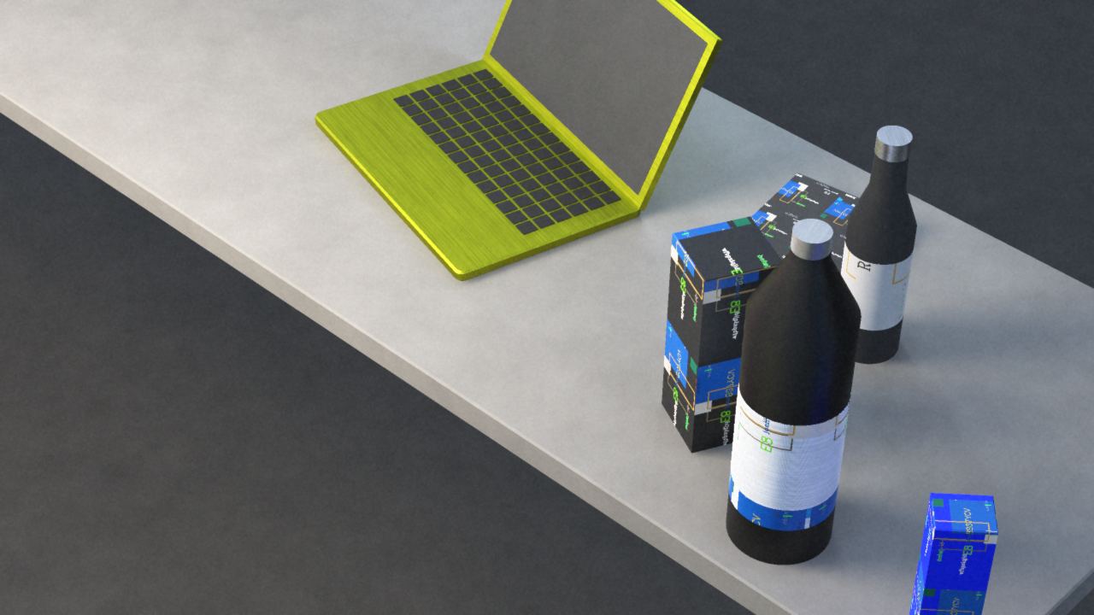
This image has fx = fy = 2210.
For this image, is the camera closer to the bottle at pixel (881, 248) or not, when compared with the laptop at pixel (532, 129)? (Y/N)
Answer: Y
How far off is the box at pixel (709, 325) from whoever took this picture?
Answer: Estimated at 1.8 m.
Please identify which of the surface at (443, 343) and the surface at (188, 471) is nearest the camera.
Answer: the surface at (443, 343)
Given 1 m, is the surface at (879, 221) nearer the camera than that? (Y/N)
Answer: N
Which one is less deep in the scene, the surface at (834, 136) or the surface at (881, 330)?
Answer: The surface at (881, 330) is closer.
How far does the surface at (294, 457) lie from the point of view of this shot?
Answer: The camera is 2.8 m from the surface at (294, 457).
